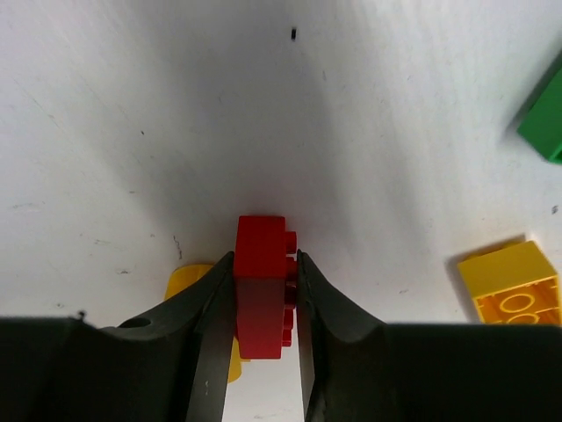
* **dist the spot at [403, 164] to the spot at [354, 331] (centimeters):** 10.0
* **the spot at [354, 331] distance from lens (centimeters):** 4.0
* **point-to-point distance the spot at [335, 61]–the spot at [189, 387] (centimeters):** 9.6
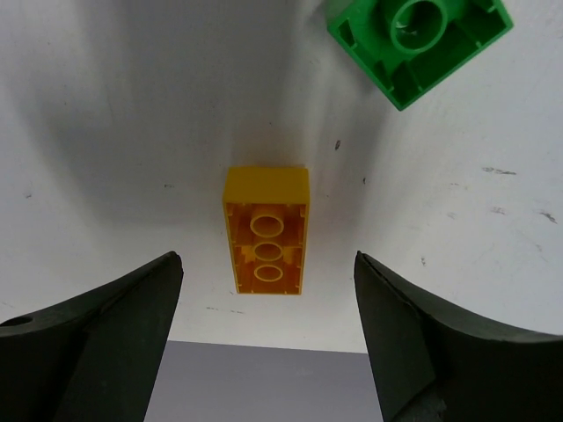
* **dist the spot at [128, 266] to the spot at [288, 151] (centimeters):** 12.2
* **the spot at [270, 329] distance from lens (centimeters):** 25.5
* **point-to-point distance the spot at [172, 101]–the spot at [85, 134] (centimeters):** 4.0
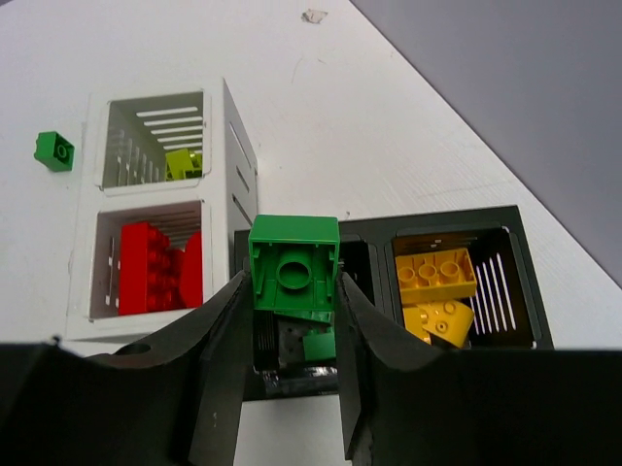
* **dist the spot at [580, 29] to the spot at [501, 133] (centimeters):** 12.8
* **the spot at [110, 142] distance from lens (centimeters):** 28.4
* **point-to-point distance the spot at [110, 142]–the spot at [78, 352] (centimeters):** 21.1
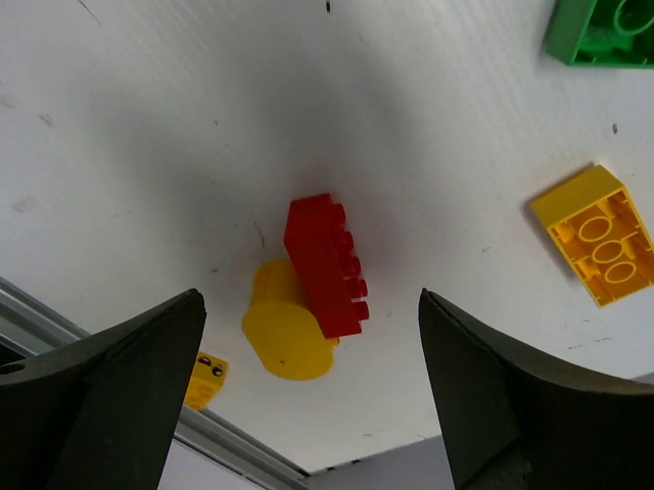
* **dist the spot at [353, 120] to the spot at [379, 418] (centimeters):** 23.6
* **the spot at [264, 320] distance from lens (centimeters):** 19.4
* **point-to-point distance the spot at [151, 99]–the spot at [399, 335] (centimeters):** 18.3
